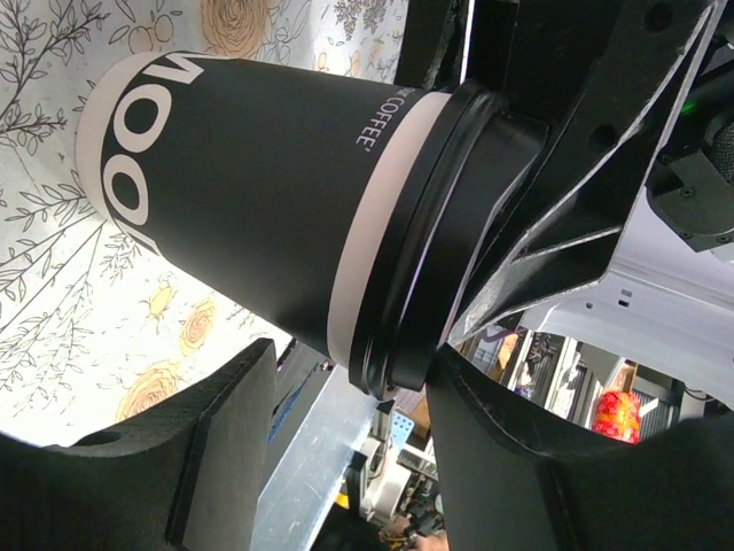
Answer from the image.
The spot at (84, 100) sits 14.0 cm from the camera.
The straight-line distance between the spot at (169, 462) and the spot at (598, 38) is 14.2 cm.
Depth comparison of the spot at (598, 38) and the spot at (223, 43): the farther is the spot at (223, 43).
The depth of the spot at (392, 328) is 10.7 cm.
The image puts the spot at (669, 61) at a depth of 11.9 cm.
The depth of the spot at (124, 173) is 13.7 cm.
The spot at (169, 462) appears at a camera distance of 6.3 cm.
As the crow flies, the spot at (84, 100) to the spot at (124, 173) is 2.6 cm.
